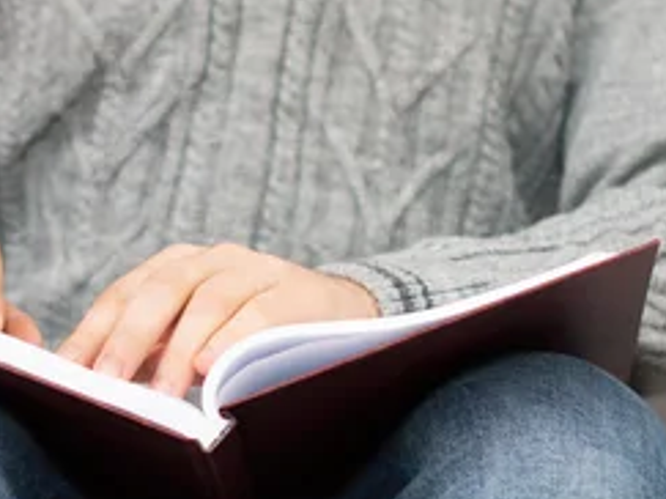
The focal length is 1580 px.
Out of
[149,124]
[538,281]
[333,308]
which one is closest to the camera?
[538,281]

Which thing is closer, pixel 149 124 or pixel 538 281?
pixel 538 281

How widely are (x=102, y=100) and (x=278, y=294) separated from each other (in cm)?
32

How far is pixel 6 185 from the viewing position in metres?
1.00

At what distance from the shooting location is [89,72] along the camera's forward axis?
3.20ft

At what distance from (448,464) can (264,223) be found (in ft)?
1.13

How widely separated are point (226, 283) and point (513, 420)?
14 cm

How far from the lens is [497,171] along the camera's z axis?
40.0 inches

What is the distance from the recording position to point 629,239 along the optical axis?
850 millimetres

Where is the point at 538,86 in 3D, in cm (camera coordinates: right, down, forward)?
(13, -10, 104)

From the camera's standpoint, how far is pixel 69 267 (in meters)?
0.95

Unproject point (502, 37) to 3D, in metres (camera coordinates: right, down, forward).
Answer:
(0.11, -0.13, 1.01)

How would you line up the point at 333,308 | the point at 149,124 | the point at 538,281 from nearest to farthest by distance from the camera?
1. the point at 538,281
2. the point at 333,308
3. the point at 149,124

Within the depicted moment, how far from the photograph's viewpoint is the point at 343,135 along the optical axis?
0.98 metres

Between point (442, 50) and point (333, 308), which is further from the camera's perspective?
point (442, 50)

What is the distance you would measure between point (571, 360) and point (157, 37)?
393mm

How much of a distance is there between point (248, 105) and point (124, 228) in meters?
0.11

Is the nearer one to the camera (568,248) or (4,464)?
(4,464)

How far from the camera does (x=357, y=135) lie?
3.25 feet

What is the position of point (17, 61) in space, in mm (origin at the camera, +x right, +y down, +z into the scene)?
(-200, -119, 992)

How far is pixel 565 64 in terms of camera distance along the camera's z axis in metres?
1.04

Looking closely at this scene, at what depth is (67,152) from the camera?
0.99 meters
